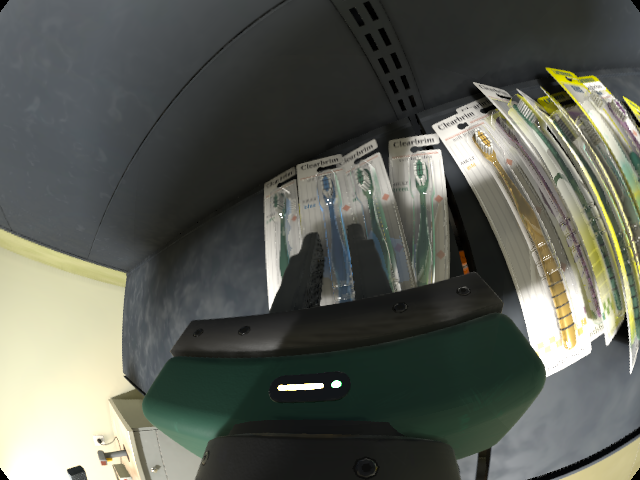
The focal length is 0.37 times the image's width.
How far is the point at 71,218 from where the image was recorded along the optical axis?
0.953 feet

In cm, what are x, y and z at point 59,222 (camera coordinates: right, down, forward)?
(-57.3, -3.8, 29.0)

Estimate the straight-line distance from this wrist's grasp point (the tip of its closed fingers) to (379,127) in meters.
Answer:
0.14

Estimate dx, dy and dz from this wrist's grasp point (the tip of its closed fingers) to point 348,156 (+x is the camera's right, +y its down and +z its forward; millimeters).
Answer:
(17, -88, 49)

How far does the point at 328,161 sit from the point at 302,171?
0.096 ft

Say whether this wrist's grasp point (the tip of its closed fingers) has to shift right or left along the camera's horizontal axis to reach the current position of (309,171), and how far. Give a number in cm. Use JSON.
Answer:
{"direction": "left", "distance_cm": 2.3}

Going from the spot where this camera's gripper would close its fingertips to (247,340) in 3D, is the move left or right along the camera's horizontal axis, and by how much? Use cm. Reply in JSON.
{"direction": "left", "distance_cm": 3.5}

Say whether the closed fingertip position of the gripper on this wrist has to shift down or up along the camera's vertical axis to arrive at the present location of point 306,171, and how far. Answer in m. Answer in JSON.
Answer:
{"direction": "up", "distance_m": 0.074}

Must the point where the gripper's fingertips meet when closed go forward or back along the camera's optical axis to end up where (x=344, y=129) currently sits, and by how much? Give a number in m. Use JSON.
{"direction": "forward", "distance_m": 0.043}

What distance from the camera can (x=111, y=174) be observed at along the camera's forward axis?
227mm

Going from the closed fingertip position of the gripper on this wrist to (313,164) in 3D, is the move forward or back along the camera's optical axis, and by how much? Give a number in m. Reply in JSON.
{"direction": "forward", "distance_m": 0.058}

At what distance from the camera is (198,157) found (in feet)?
0.79

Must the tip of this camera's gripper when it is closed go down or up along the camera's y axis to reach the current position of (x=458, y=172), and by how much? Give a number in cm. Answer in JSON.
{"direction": "up", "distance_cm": 5.8}

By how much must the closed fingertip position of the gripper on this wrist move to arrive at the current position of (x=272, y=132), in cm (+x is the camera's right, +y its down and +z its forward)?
(-6.1, -11.3, 3.8)

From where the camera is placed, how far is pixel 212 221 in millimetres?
350

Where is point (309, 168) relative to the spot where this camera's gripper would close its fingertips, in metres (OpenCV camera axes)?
(-0.023, -0.077, 0.057)

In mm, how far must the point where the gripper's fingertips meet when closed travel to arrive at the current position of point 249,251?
135

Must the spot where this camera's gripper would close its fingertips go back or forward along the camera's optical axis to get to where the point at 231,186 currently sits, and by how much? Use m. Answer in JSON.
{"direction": "forward", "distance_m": 0.115}
